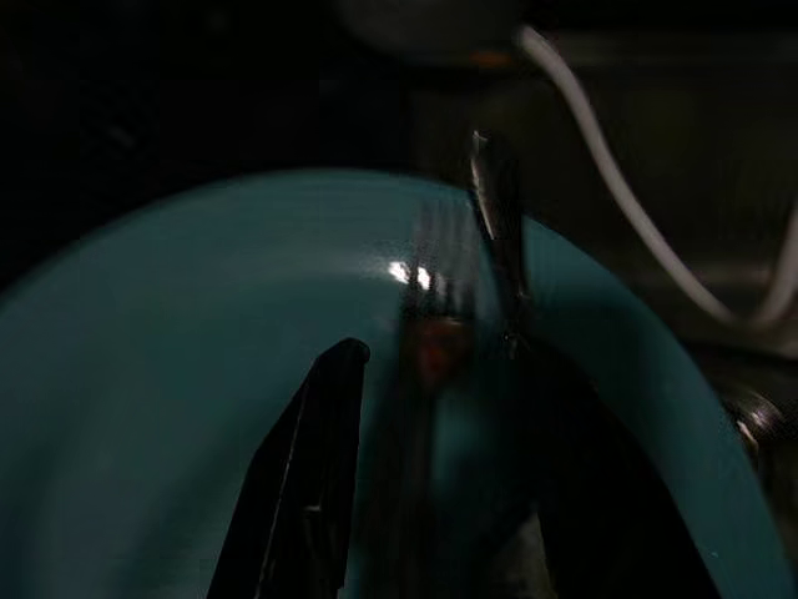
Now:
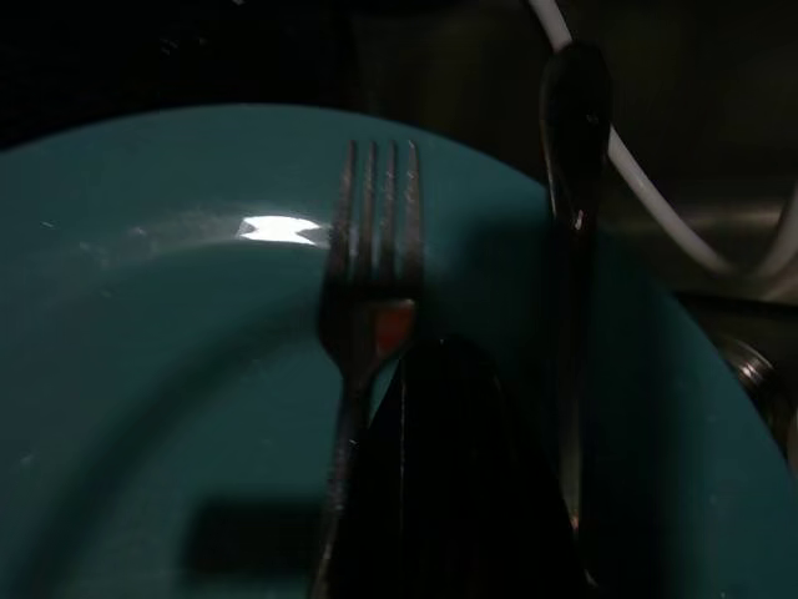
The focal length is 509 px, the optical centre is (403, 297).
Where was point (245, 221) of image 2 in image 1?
[372, 262]
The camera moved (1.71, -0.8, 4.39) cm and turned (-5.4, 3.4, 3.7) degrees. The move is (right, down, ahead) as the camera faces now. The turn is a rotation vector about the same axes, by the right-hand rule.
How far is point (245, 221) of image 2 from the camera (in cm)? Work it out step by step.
Same point in image 1: (372, 262)
Lens distortion: small
Corrected for the turn = (372, 262) rotated by (5.4, -3.4, -3.7) degrees = (337, 216)
Shift in x = 337 - 245 = 92 px
Pixels from centre = 337 - 403 = -66 px
Depth = (focal length × move right - pixels from centre × move ahead) / shift = (509 × 1.71 - (-66) × 4.39) / 92 = (870.39 - (-289.74)) / 92 = 1160.13 / 92 = 12.6 cm
